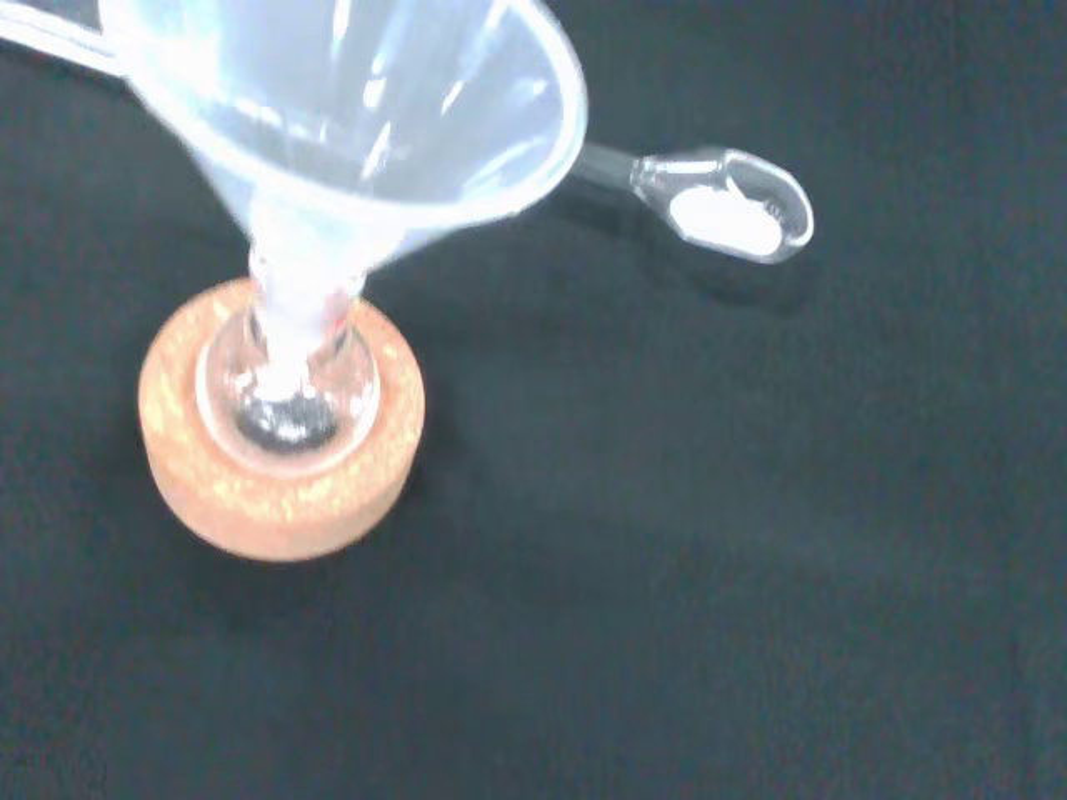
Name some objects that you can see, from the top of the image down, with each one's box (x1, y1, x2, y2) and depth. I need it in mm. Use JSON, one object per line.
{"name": "clear spoon", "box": [0, 0, 814, 263], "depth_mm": 394}
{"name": "white powder", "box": [669, 182, 784, 257], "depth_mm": 393}
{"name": "glass round-bottom flask", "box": [195, 250, 380, 478], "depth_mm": 272}
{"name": "round cork ring", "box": [138, 278, 425, 562], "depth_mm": 275}

